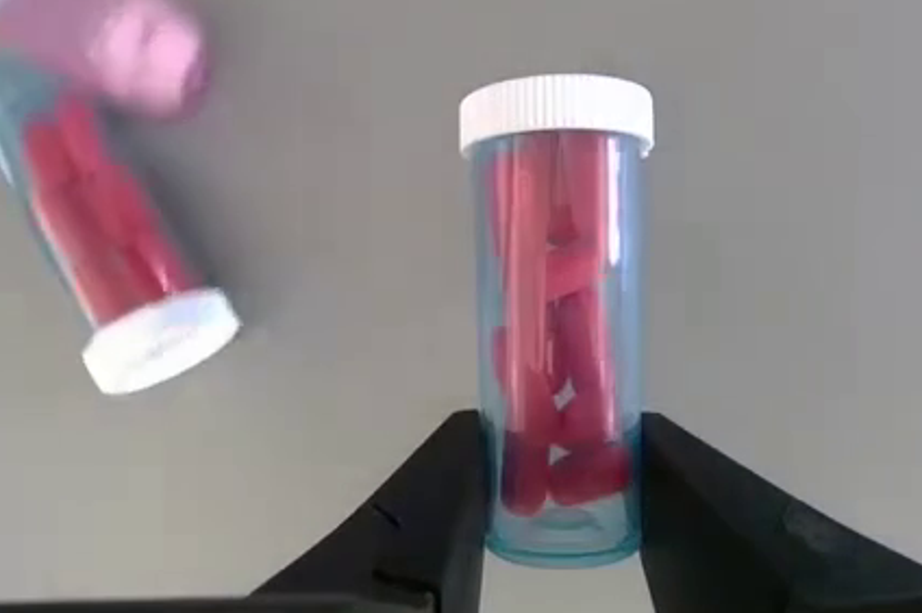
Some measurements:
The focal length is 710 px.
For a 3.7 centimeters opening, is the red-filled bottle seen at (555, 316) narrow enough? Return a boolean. True
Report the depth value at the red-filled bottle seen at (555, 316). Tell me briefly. Roughly 9.1 centimeters.
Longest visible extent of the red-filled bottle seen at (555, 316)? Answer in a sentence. It's 6.3 centimeters long.
